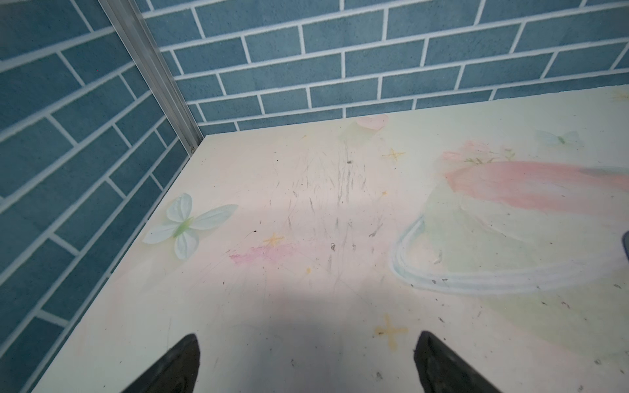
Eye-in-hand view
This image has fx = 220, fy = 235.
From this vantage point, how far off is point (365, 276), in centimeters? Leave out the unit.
19.6
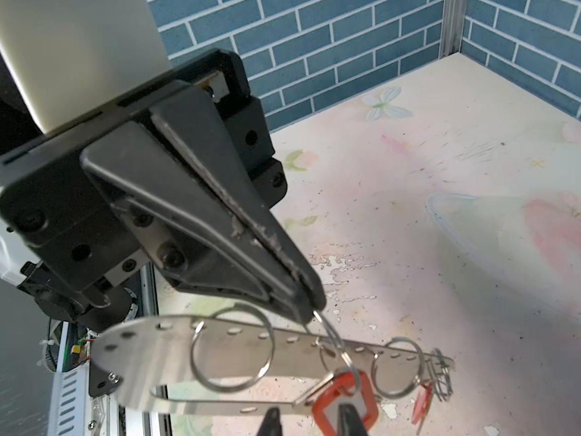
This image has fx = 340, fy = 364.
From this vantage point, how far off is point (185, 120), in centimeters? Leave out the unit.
10.5
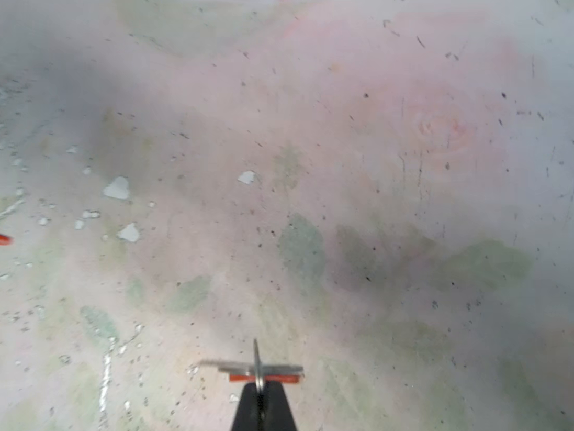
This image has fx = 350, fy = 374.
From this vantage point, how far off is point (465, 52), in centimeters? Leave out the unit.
27.4
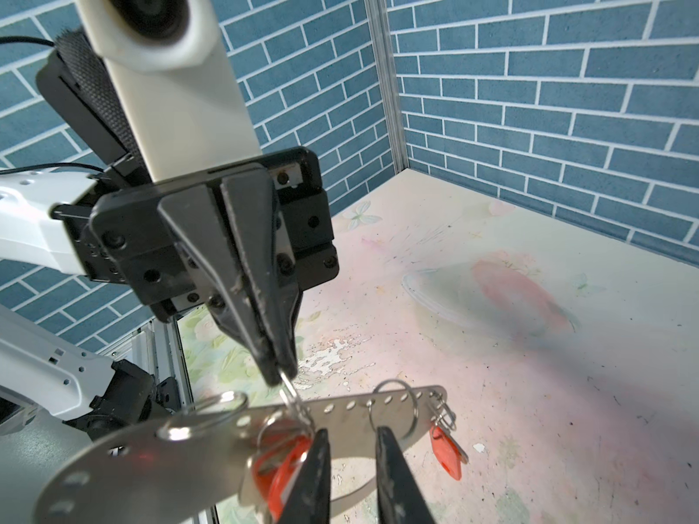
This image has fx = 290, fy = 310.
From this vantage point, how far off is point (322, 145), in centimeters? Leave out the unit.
75.5
